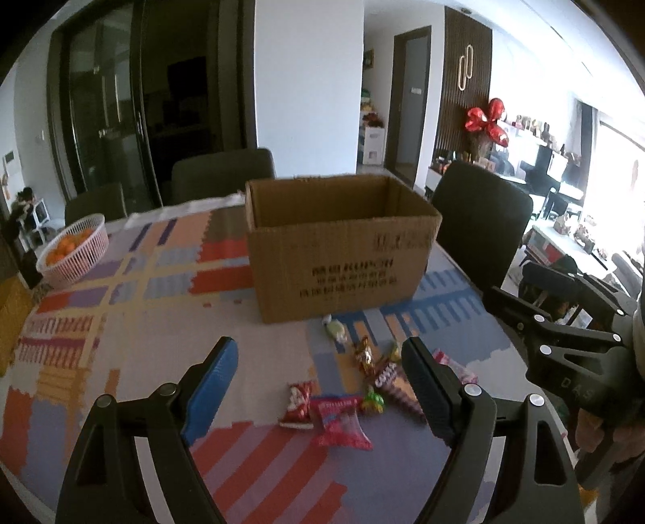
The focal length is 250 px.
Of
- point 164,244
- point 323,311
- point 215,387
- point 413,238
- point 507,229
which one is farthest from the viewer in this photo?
point 507,229

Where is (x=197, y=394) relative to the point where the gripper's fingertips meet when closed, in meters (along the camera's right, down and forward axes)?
(-0.043, 0.008, -0.058)

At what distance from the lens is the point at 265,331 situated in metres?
0.33

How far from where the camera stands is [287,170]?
4.556 feet

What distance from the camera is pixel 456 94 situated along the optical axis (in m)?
1.72

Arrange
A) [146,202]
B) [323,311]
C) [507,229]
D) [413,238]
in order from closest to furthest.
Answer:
[413,238] → [323,311] → [507,229] → [146,202]

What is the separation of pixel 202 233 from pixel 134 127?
1342mm

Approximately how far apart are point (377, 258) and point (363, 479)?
0.822ft

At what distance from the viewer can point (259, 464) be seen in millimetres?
193

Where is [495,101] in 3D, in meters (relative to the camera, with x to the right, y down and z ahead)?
(1.913, -1.875, 1.673)

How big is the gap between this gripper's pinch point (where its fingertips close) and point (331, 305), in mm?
204

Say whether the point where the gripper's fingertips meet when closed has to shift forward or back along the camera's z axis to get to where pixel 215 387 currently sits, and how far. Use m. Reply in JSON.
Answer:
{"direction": "back", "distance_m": 0.044}

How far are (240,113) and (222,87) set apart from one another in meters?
0.25

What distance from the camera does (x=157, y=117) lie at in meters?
2.14

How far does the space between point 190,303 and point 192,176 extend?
0.56 meters

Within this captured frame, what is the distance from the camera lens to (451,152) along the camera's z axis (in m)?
2.13

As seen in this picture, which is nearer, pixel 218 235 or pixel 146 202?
pixel 218 235

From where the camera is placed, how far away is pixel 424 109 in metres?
2.09

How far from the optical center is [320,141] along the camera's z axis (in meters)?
1.31

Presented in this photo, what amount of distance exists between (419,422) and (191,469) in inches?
10.37

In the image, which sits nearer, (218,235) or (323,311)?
(323,311)

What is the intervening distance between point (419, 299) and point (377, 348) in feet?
0.40

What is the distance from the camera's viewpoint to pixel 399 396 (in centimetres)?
24.2

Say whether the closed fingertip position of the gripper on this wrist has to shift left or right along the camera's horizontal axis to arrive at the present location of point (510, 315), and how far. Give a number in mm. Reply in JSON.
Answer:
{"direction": "right", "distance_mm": 116}

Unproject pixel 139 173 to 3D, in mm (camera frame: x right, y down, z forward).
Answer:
(-1221, -682, 1255)

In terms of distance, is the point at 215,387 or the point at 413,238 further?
the point at 413,238

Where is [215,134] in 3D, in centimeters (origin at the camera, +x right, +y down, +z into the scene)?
(-69.4, -93.4, 136.6)
